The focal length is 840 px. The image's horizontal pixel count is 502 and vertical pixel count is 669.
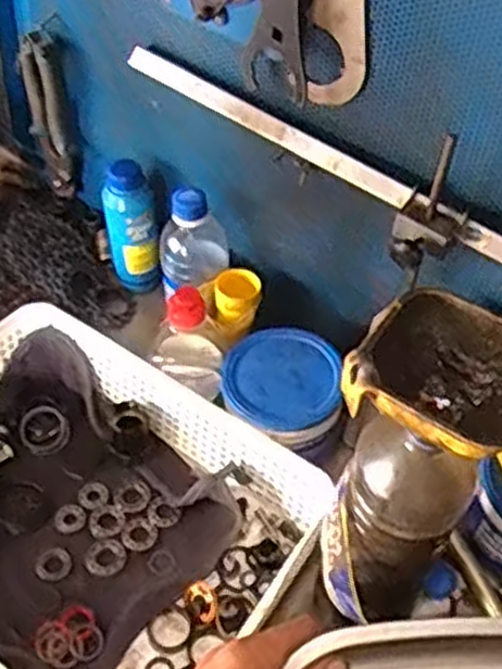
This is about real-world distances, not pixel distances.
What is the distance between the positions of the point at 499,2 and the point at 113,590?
510mm

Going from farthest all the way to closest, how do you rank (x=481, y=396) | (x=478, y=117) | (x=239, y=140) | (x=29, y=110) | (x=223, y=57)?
1. (x=29, y=110)
2. (x=239, y=140)
3. (x=223, y=57)
4. (x=478, y=117)
5. (x=481, y=396)

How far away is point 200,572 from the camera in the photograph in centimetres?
67.3

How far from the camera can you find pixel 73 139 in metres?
0.832

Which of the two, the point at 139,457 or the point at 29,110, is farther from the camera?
the point at 29,110

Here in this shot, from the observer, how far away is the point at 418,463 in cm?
48.7

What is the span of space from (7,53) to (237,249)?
0.978ft

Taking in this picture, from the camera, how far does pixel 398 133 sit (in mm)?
616

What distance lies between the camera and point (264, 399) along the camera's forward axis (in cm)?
67.2

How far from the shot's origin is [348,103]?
61.7cm

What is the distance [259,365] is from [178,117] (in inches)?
9.17

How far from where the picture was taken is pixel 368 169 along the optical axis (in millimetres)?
621

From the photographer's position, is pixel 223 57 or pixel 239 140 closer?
pixel 223 57

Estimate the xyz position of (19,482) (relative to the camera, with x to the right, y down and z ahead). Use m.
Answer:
(-0.191, 0.121, 0.715)

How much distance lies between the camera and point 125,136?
31.59 inches

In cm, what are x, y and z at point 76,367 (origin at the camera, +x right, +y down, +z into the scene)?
(-15.6, 2.9, 76.4)

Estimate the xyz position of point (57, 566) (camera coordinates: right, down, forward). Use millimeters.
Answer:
(-149, 178, 673)

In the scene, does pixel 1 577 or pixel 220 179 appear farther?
pixel 220 179

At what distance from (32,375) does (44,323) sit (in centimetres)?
4.8

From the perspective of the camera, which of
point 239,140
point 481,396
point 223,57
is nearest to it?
point 481,396

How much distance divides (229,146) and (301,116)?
4.35 inches

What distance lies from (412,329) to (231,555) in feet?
0.960

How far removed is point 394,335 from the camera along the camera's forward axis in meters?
0.473
